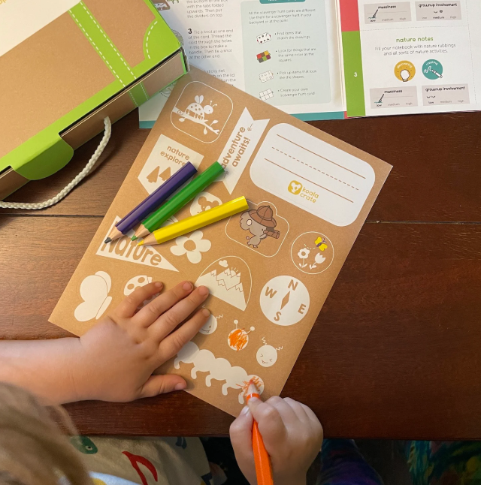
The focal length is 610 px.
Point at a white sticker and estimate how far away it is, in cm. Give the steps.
Position in the image: (312, 174)
Edges: (259, 149), (364, 201)
Size in the image = √((364 − 259)² + (201 − 149)²) = 117 px
Real size ≈ 8.8 cm
Depth = focal length × real size ÷ size in the image = 610 × 8.8 ÷ 117 = 45.9 cm
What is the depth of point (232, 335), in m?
0.441
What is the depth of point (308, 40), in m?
0.468
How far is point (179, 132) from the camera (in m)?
0.460
